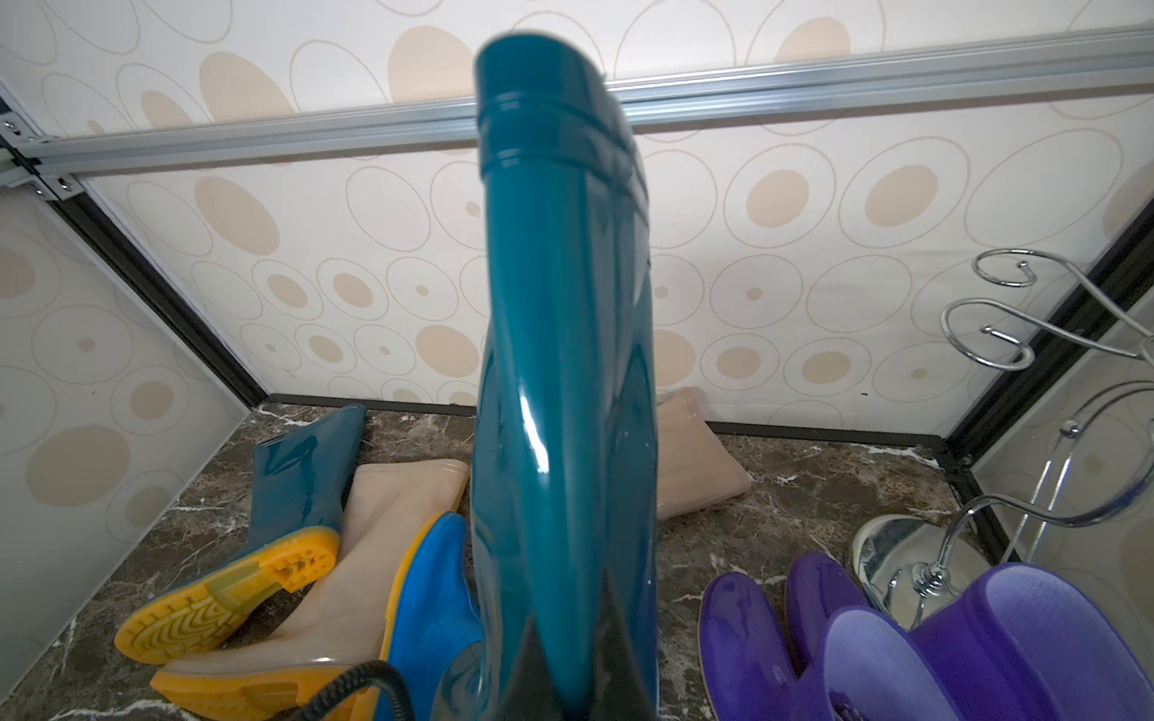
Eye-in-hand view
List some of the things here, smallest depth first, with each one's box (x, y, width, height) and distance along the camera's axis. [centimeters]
1. purple rubber boot: [779, 607, 183, 114]; 19.0 cm
2. purple rubber boot: [698, 573, 98, 148]; 35.4 cm
3. blue rubber boot: [373, 513, 108, 208]; 41.7 cm
4. purple rubber boot: [785, 552, 84, 120]; 42.1 cm
5. beige rubber boot: [151, 460, 318, 261]; 43.2 cm
6. beige rubber boot: [656, 388, 95, 132]; 52.6 cm
7. blue rubber boot: [115, 404, 250, 261]; 57.5 cm

